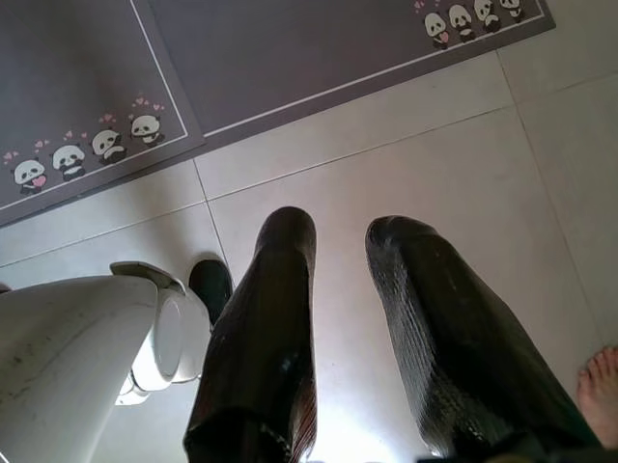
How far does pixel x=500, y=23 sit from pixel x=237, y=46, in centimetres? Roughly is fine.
They're about 46 centimetres apart.

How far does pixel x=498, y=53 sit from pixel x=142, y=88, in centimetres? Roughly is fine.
They're about 61 centimetres apart.

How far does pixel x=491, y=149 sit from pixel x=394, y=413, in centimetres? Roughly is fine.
They're about 47 centimetres apart.

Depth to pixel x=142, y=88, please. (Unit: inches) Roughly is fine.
Close to 25 inches.

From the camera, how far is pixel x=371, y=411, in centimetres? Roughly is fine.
I'd estimate 62 centimetres.

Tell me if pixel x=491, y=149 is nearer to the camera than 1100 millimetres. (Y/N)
Y

